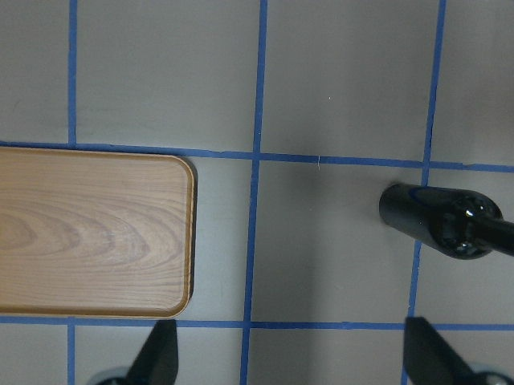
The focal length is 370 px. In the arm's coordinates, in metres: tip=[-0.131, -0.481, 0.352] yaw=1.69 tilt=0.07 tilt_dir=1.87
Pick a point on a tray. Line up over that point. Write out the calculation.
Tray: at (97, 224)
Spot straight below the gripper: (250, 211)
Error right in the picture ≈ -0.207 m
Error up in the picture ≈ -0.013 m
Picture right, in the arm's axes = (cos(yaw), sin(yaw)) = (cos(1.69), sin(1.69)) = (-0.119, 0.993)
Picture up, in the arm's axes = (-sin(yaw), cos(yaw)) = (-0.993, -0.119)
Move = error right · picture right + error up · picture up = -0.207 · (-0.119, 0.993) + (-0.013) · (-0.993, -0.119) = (0.038, -0.204) m
Target = tip + move = (-0.131, -0.481) + (0.038, -0.204) = (-0.093, -0.685) m
Distance to move = √(0.038² + (-0.204)²) = 0.208 m
Lined up to begin with (within 0.02 m)? 0.208 ≥ 0.02, so no
